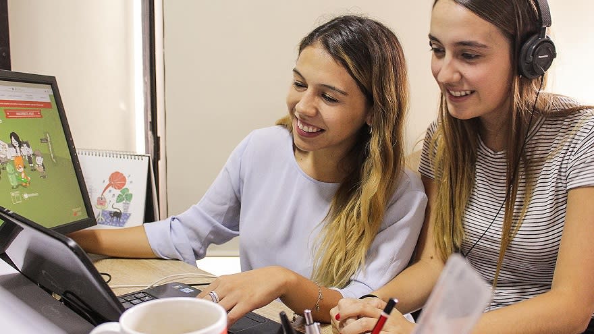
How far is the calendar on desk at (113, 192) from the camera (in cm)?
120.9
